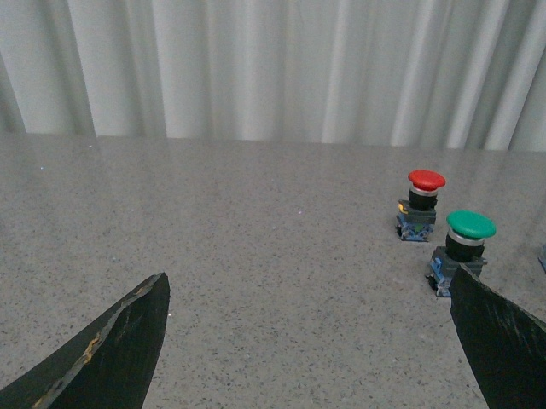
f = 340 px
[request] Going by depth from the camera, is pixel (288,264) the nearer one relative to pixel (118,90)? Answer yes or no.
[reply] yes
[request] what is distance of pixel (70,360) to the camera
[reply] 6.4 cm
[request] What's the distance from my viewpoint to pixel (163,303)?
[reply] 9.3 cm
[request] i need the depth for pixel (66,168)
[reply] 55.9 cm
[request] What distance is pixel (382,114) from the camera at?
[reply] 68.4 cm
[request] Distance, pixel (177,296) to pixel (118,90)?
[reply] 53.3 cm
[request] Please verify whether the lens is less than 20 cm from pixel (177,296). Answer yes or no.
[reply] no
